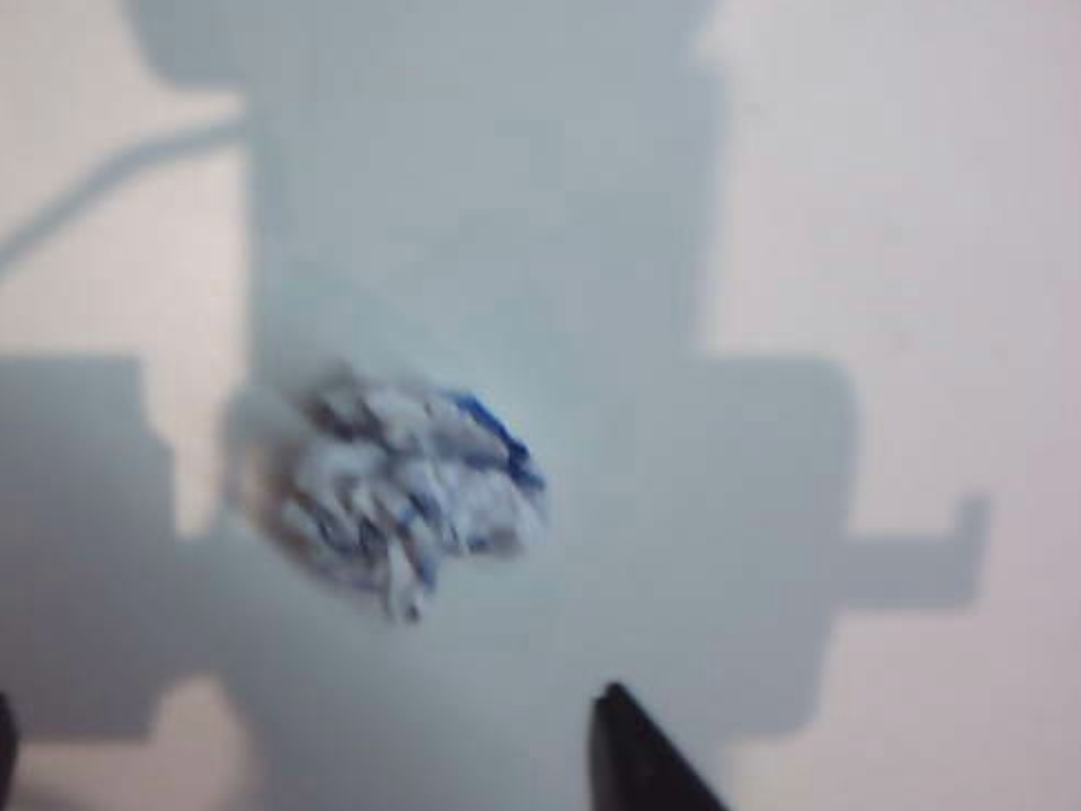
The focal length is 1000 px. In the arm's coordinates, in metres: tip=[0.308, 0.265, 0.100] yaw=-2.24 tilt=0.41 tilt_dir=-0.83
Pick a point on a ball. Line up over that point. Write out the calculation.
Ball: pixel (402, 486)
Where the gripper would land: (320, 523)
Offset right in the picture: about 0.013 m
Offset up in the picture: about 0.006 m
Picture right, in the arm's axes = (cos(yaw), sin(yaw)) = (cos(-2.24), sin(-2.24)) = (-0.620, -0.784)
Picture up, in the arm's axes = (-sin(yaw), cos(yaw)) = (0.784, -0.620)
Move = offset right * picture right + offset up * picture up = 0.013 * (-0.620, -0.784) + 0.006 * (0.784, -0.620) = (-0.003, -0.014) m
Goal = tip + move = (0.308, 0.265) + (-0.003, -0.014) = (0.305, 0.251) m
Distance to move = sqrt((-0.003)^2 + (-0.014)^2) = 0.014 m
Lined up to begin with (within 0.02 m)? 0.014 < 0.02, so yes
